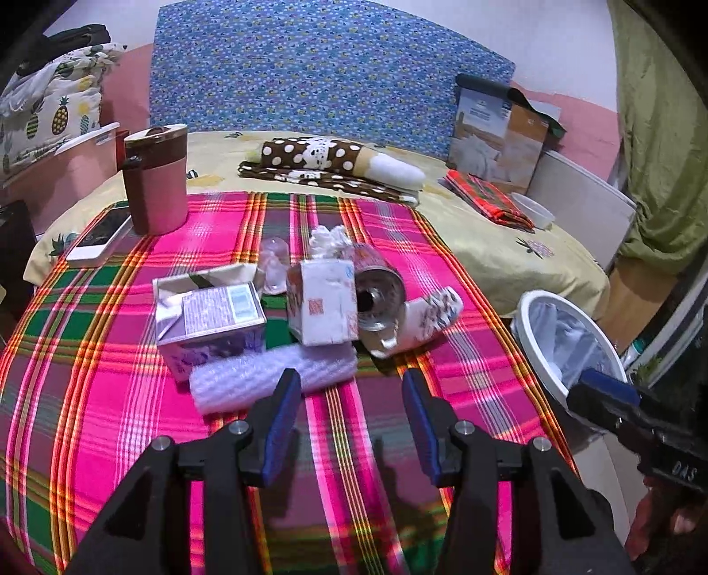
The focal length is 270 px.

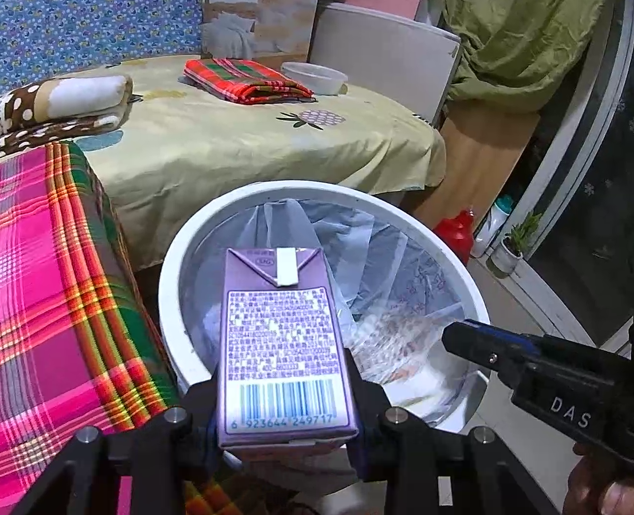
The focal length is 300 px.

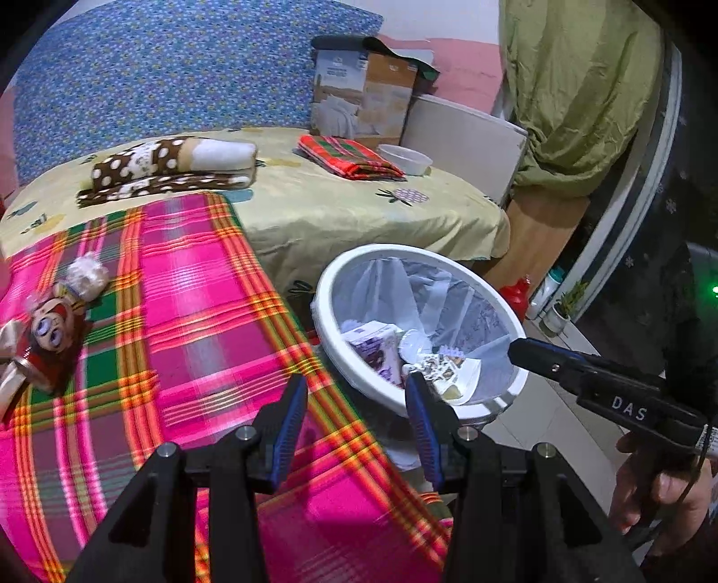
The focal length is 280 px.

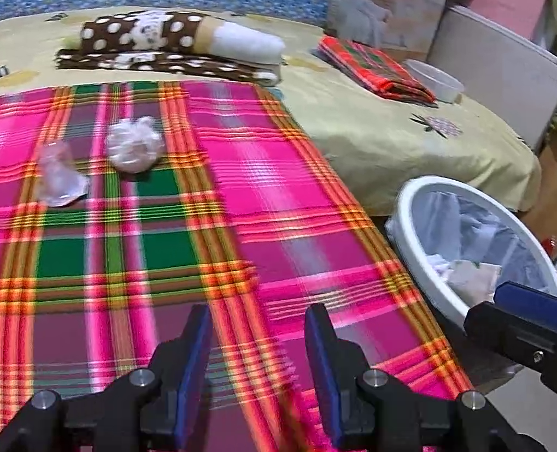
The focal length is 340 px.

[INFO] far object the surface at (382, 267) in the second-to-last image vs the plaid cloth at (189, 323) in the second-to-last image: The surface at (382, 267) in the second-to-last image.
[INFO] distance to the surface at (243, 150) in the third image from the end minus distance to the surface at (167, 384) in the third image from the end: 14.3 inches.
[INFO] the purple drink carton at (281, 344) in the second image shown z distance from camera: 3.4 inches.
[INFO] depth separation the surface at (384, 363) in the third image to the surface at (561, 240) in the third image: 20.8 inches.
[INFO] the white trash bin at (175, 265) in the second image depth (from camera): 6.8 inches.
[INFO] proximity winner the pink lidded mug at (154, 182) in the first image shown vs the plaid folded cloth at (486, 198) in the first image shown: The pink lidded mug.
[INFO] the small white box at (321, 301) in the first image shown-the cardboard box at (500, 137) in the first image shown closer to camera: The small white box.
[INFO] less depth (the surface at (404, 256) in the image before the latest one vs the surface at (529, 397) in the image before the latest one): The surface at (404, 256) in the image before the latest one.
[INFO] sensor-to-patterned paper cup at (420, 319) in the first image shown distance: 7.5 inches.
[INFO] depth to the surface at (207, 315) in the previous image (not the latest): 8.4 inches.
